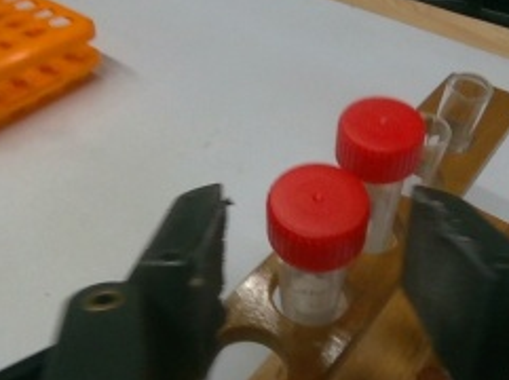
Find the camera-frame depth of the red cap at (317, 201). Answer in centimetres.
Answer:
Estimated at 9.1 cm.
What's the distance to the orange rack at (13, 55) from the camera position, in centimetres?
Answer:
29.6 cm.
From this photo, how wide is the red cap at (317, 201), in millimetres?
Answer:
Maybe 19 mm.
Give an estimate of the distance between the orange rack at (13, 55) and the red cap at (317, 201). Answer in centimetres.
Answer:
Roughly 28.5 cm in a straight line.
